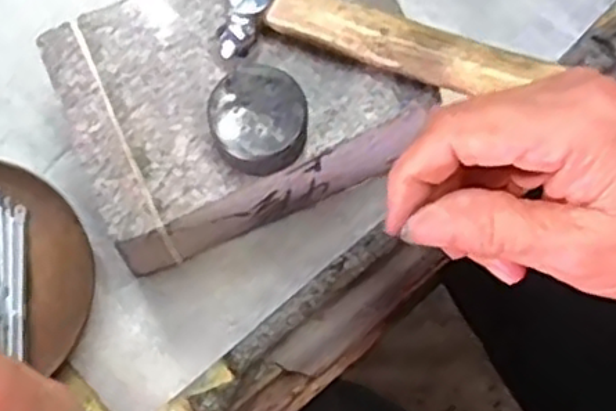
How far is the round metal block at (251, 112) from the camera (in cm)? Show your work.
Edges: (255, 63), (255, 176)
Actual span ≈ 4.4 cm
Span in pixels = 176 - 63 = 113 px
Focal length ≈ 800 px
Depth = focal length * actual span / span in pixels = 800 * 4.4 / 113 = 31.2 cm
